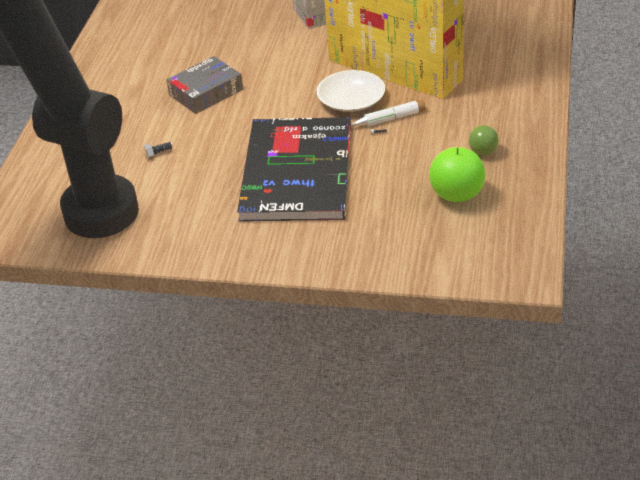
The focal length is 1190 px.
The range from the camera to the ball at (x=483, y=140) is 1.56 metres.
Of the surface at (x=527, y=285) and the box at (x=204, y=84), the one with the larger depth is the box at (x=204, y=84).
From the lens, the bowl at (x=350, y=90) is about 1.71 metres away.
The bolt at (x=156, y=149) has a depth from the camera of 1.63 metres.
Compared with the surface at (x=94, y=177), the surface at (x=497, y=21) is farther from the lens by 0.36 metres.
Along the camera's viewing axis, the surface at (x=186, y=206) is 1.55 metres out.
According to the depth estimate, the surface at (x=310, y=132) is 1.63 metres from the camera.
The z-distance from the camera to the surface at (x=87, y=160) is 1.45 metres.
